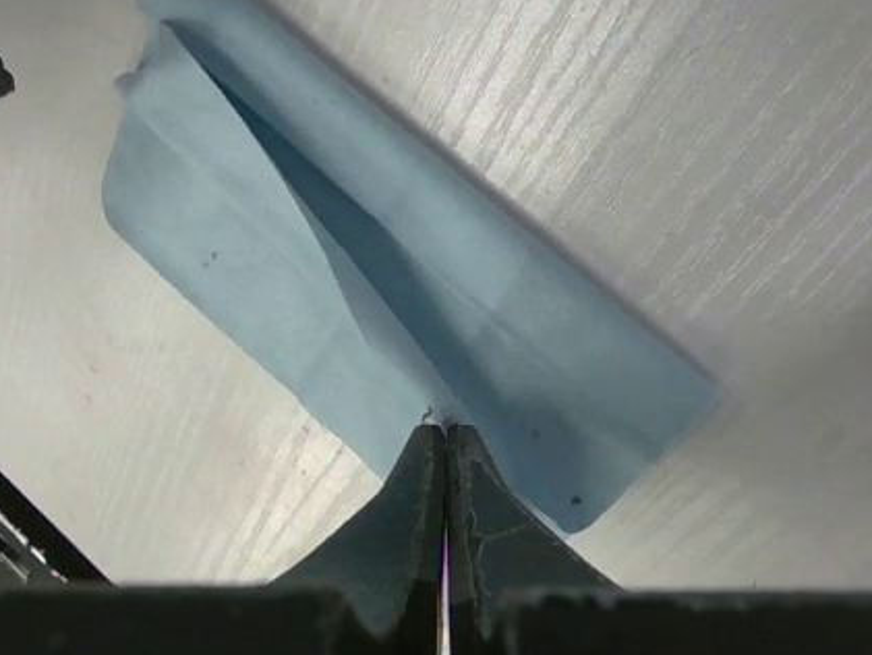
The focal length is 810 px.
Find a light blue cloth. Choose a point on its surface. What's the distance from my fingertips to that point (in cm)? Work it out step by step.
Where the fingertips would meet: pixel (447, 440), depth ≈ 14.9 cm
Light blue cloth: pixel (378, 282), depth ≈ 16.4 cm
Ahead = object depth − fingertip depth = 16.4 − 14.9 = 1.5 cm
Right of the fingertips ≈ -1.4 cm
Down from the fingertips ≈ -3.0 cm
Straight-line distance = √(ahead² + right² + down²) = √(1.5² + (-1.4)² + (-3.0)²) = 3.6 cm
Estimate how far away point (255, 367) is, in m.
0.192
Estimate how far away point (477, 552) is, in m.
0.087
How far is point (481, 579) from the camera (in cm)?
7.9
